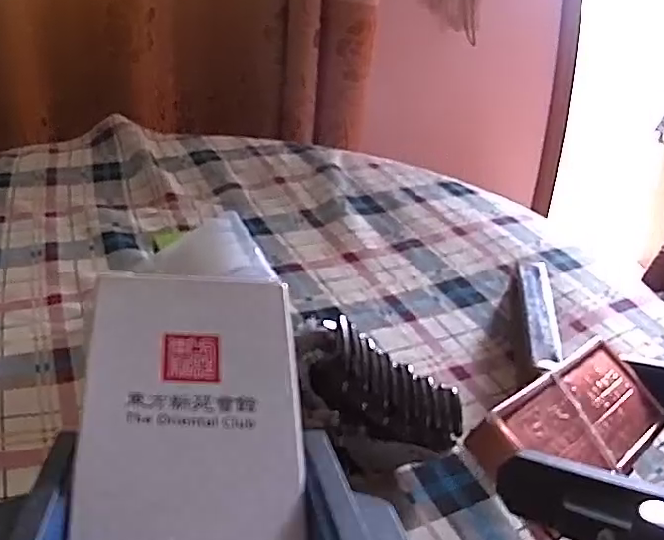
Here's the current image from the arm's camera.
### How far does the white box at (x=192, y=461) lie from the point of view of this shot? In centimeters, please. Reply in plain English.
The camera is 9.7 centimetres from the white box at (x=192, y=461).

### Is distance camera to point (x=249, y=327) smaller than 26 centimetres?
yes

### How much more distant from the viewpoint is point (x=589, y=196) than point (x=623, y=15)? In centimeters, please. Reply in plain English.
23.7 centimetres more distance.

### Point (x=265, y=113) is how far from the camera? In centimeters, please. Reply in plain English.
It's about 72.7 centimetres away.

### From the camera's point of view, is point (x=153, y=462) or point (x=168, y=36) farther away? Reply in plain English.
Point (x=168, y=36) is deeper.

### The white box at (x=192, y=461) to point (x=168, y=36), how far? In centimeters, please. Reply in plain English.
Around 65.3 centimetres.

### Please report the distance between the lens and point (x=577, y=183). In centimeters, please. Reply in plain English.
Roughly 138.3 centimetres.

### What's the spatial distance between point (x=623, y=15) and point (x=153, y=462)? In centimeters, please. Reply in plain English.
Just about 147.7 centimetres.

